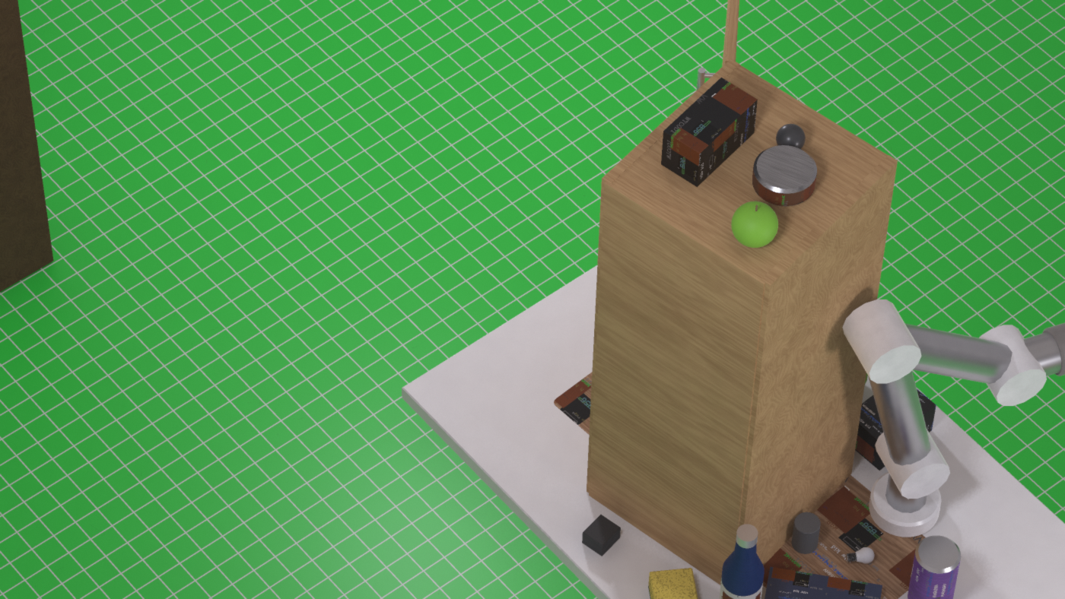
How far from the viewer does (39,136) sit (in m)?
6.767

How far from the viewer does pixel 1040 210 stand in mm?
6697

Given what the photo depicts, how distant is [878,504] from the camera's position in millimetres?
5414

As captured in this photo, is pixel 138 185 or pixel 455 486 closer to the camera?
pixel 455 486

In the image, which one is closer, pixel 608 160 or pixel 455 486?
pixel 455 486

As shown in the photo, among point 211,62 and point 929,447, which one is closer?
point 929,447

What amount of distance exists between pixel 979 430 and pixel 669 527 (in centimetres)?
118.3

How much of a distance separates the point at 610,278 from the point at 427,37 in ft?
6.518

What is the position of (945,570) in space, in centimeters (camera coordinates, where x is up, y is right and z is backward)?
(-39.0, 59.3, -524.0)

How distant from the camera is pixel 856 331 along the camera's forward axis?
16.607ft

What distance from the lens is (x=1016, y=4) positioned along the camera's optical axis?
7017 millimetres

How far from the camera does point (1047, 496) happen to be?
629.7 centimetres

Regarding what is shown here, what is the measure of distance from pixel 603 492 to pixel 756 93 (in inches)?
29.22

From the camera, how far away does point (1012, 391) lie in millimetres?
5237

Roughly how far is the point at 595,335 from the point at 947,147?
70.71 inches

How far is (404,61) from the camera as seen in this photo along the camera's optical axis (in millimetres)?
6898

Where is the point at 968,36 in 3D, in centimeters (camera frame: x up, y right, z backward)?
(50.2, 83.3, -696.2)

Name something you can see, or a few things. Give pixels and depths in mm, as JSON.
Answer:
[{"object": "box", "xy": [709, 131], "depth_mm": 4855}, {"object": "cylinder", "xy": [805, 533], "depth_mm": 5357}]
